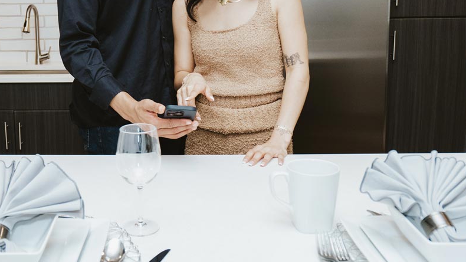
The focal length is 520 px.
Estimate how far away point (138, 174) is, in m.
0.98
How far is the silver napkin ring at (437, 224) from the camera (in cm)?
82.0
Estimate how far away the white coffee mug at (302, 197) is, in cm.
96.8
